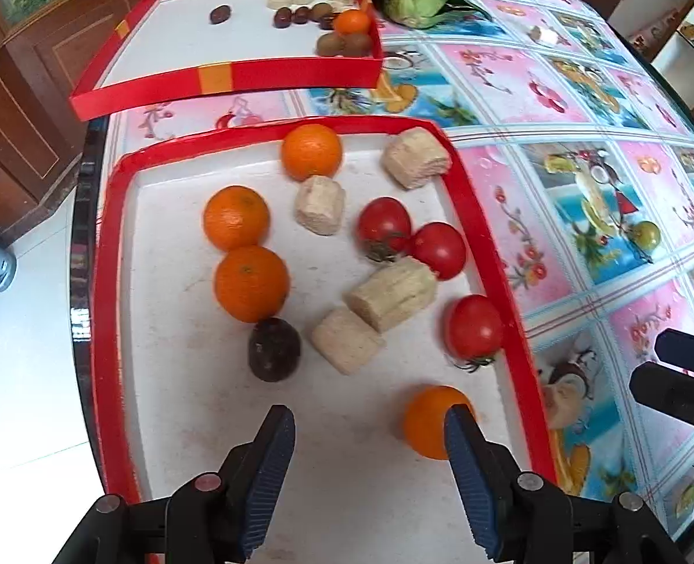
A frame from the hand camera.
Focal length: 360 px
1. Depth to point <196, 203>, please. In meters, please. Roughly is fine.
0.20 meters
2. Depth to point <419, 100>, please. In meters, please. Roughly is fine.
0.26 meters
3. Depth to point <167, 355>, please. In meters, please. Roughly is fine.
0.17 meters
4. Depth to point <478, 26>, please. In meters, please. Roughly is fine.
0.33 meters
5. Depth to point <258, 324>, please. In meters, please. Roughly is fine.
0.16 meters
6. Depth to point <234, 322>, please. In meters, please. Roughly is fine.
0.18 meters
